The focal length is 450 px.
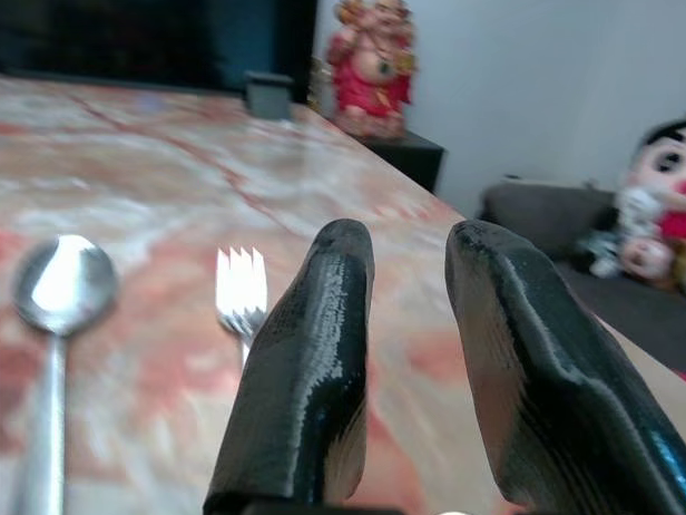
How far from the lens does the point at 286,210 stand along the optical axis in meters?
0.434

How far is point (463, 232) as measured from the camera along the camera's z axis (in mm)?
91

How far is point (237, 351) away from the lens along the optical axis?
0.797 feet

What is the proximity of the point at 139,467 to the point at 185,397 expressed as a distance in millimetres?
40

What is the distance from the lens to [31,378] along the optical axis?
7.84 inches

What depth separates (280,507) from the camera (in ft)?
0.198

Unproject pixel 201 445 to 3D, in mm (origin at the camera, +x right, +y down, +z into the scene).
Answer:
(-60, 79, 189)

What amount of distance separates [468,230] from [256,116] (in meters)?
0.846

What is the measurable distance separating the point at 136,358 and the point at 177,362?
0.066 ft

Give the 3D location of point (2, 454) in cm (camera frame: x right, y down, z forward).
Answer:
(-12.5, 7.2, 16.6)

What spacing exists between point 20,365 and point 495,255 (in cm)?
22.2

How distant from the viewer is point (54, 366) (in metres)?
0.205

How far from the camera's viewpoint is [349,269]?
73mm

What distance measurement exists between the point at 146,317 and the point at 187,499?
0.117 m

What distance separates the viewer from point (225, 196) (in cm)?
44.2

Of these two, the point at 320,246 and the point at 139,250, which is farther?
the point at 139,250

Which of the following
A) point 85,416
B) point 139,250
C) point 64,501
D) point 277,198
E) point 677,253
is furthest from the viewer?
point 677,253

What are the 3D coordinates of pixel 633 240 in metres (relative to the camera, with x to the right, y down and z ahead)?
(0.675, -0.040, 1.048)

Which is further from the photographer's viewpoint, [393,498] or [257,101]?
[257,101]

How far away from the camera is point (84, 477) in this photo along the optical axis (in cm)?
16.5

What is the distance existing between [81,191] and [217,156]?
0.199 meters

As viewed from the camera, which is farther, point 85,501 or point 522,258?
point 85,501

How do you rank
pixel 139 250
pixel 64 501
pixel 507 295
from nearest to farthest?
pixel 507 295
pixel 64 501
pixel 139 250
